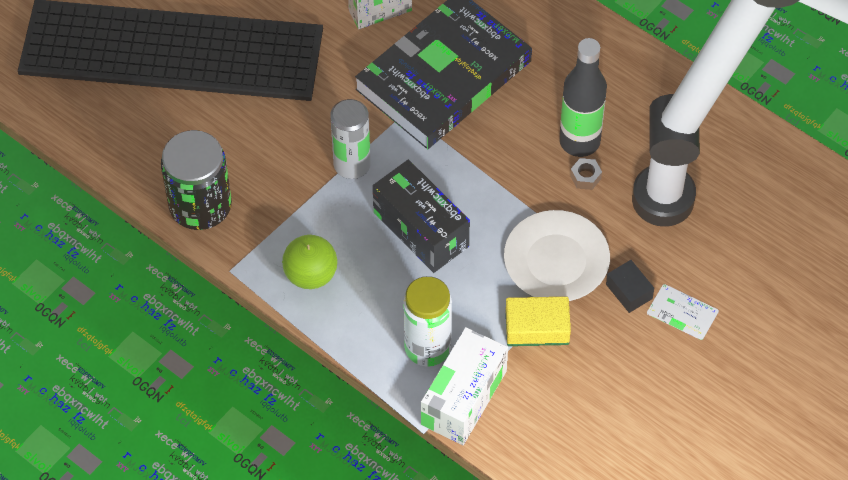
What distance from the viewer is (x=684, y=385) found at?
3177 mm

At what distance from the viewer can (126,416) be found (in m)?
4.000

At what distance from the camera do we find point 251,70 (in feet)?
11.219

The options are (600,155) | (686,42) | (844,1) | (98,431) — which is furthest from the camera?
(686,42)

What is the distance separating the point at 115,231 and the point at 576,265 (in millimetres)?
1197

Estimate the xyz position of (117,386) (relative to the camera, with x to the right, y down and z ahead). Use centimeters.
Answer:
(-52.8, 25.2, 402.9)

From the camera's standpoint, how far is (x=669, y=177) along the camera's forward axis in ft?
10.568

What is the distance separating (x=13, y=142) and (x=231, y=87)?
0.993 meters

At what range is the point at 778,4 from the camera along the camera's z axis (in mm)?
2847

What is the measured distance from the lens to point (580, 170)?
3.345m

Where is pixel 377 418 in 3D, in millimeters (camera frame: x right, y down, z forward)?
(-79, 305, 3997)

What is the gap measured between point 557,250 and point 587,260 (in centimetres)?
4.5

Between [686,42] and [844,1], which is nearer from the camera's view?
[844,1]

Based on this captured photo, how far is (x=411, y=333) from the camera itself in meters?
3.121

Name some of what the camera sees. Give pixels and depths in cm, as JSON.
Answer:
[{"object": "card", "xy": [682, 312], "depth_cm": 323.3}, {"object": "book", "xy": [443, 70], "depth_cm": 339.6}]

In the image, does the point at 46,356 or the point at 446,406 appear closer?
the point at 446,406

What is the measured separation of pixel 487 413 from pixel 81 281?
120.7 centimetres

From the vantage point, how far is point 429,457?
12.990ft
